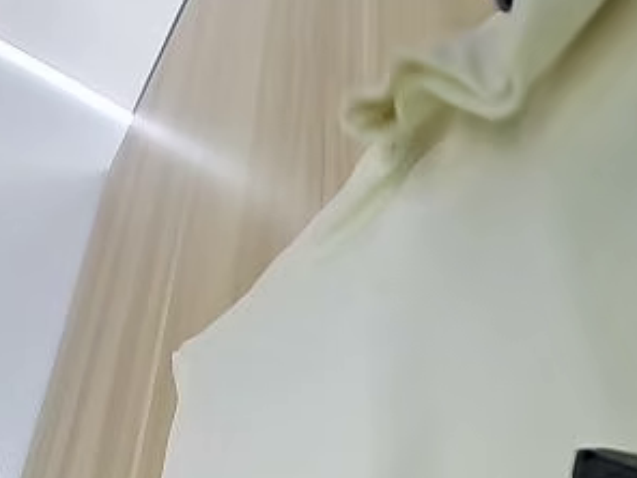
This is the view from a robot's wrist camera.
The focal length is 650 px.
Out of the cloth near (468, 373) and the surface at (209, 276), closest to the camera is the cloth near (468, 373).
From the viewpoint of this photo, the surface at (108, 214) is 80.4 centimetres away.
The distance between the lens and the surface at (179, 380) is 38.7 centimetres.
Of the surface at (276, 298) and the surface at (468, 263), the more distant from the viewpoint is the surface at (276, 298).
Seen from the camera, the surface at (435, 268) lies at a depth of 22.7 centimetres.
